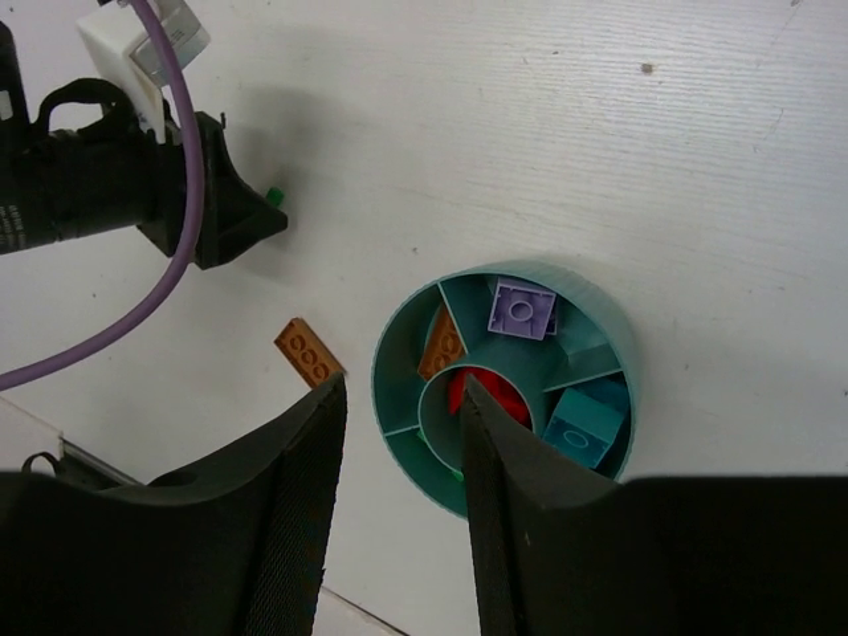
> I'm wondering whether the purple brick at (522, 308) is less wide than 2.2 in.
Yes
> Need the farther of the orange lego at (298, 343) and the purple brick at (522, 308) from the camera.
The orange lego
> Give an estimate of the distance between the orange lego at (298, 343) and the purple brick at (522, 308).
About 0.221 m
